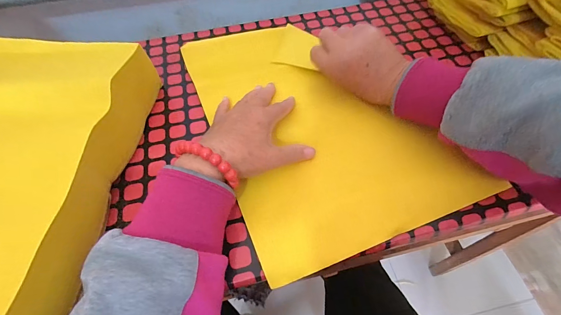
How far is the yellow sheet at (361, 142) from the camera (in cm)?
35.9
